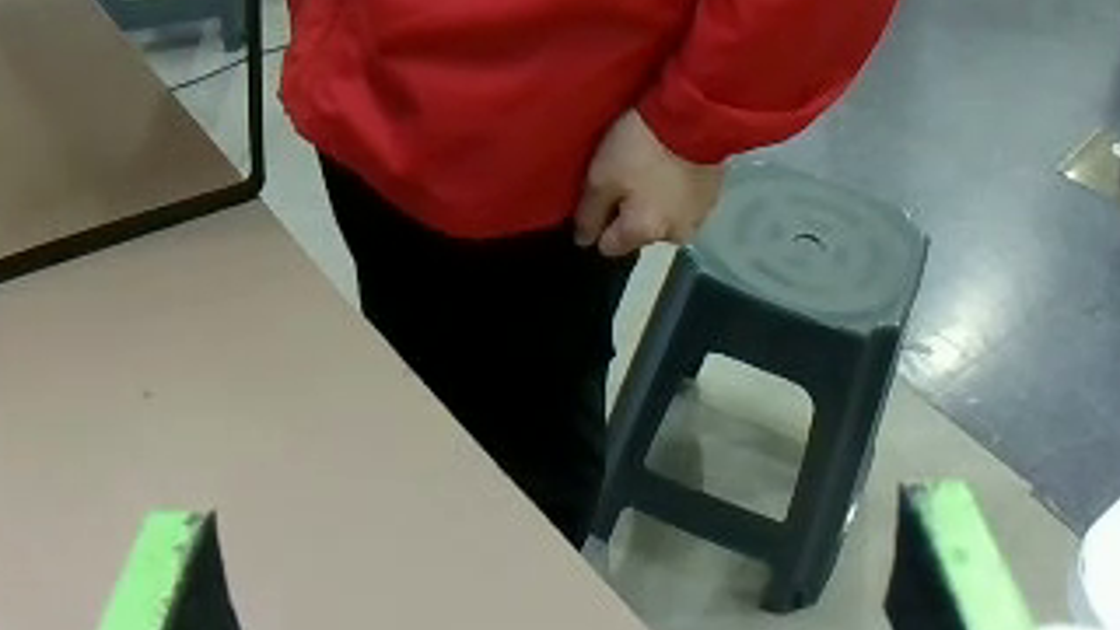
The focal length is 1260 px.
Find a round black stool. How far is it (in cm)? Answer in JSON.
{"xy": [789, 257], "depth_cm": 130.8}
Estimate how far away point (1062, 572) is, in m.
1.474
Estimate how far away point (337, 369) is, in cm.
49.1
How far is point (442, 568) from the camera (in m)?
0.417
